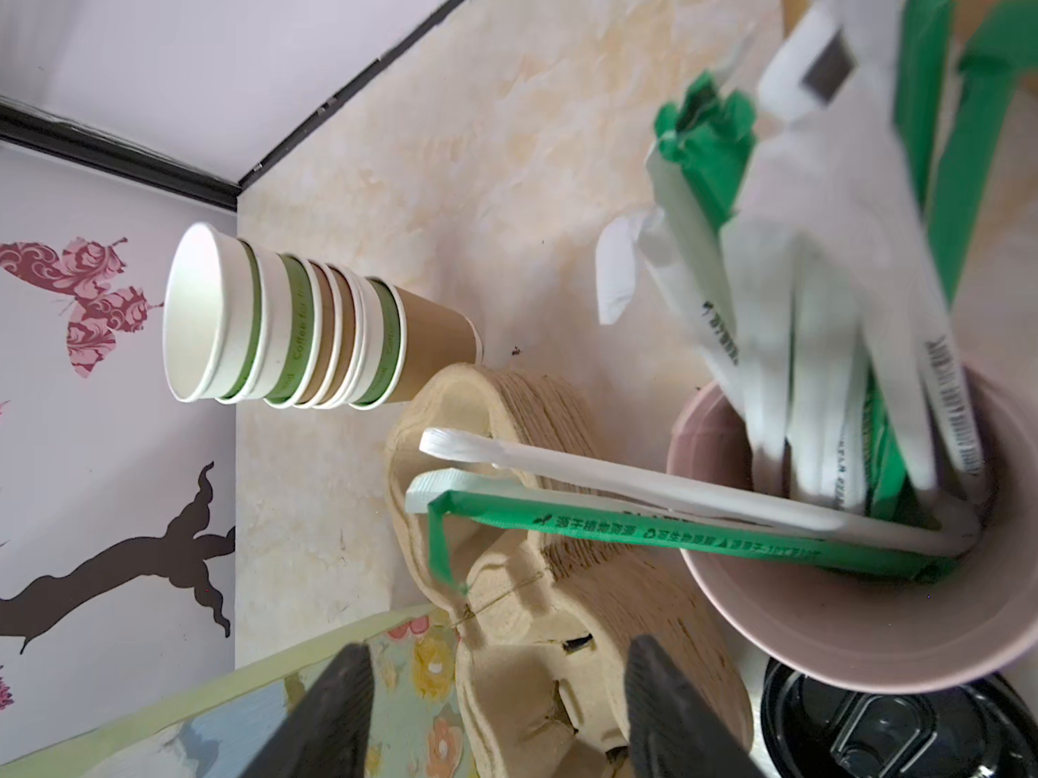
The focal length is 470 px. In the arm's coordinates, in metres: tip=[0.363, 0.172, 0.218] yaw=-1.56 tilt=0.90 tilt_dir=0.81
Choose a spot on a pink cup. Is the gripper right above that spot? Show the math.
Pink cup: at (874, 636)
Spot straight below the gripper: (750, 529)
Gap right in the picture ~ 0.054 m
Gap up in the picture ~ -0.016 m
Picture right, in the arm's axes = (cos(yaw), sin(yaw)) = (cos(-1.56), sin(-1.56)) = (0.011, -1.000)
Picture up, in the arm's axes = (-sin(yaw), cos(yaw)) = (1.000, 0.011)
Move = gap right * picture right + gap up * picture up = 0.054 * (0.011, -1.000) + (-0.016) * (1.000, 0.011) = (-0.015, -0.054) m
Target = tip + move = (0.363, 0.172) + (-0.015, -0.054) = (0.348, 0.118) m
Length of the move = sqrt((-0.015)**2 + (-0.054)**2) = 0.056 m
Lined up (within 0.02 m)? 0.056 >= 0.02, so no
